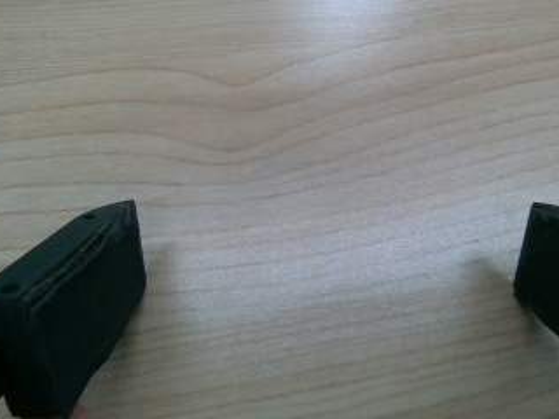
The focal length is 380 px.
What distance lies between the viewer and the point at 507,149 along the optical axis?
4.36 inches

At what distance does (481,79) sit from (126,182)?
0.116 metres

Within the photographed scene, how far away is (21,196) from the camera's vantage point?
110 millimetres

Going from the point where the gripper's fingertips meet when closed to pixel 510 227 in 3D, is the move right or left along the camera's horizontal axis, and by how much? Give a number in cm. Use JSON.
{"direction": "right", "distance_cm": 5.0}

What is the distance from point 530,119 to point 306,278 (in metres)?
0.086

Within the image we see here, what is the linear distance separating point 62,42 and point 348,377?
0.142m

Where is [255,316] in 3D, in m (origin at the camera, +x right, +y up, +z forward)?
(-0.006, -0.026, 0.094)

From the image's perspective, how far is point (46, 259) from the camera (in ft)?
0.204

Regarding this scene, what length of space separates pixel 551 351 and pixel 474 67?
0.293ft

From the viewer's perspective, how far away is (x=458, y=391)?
8.5cm

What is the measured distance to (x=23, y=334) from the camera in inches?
2.17

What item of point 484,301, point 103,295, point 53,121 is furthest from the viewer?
point 53,121

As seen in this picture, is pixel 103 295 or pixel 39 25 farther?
pixel 39 25

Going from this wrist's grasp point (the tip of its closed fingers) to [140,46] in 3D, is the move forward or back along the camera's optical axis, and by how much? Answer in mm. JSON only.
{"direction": "forward", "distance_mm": 21}

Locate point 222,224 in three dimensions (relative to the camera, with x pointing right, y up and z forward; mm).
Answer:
(-15, -4, 104)

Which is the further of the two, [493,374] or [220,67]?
[220,67]

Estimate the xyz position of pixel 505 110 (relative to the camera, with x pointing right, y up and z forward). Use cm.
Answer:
(7.1, 3.1, 11.7)

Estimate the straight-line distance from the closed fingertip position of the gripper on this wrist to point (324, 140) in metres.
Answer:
0.023

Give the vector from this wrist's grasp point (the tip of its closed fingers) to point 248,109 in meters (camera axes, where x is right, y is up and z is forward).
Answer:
(-0.023, 0.034, 0.008)

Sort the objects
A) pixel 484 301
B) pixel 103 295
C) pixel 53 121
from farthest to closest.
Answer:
pixel 53 121
pixel 484 301
pixel 103 295

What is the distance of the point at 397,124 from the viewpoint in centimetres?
11.6

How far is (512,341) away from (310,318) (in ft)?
0.160

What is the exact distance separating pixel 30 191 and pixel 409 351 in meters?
0.112

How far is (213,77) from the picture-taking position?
0.125 meters

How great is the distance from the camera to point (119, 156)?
0.114m

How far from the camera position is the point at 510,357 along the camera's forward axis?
8.7cm

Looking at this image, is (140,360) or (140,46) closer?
(140,360)
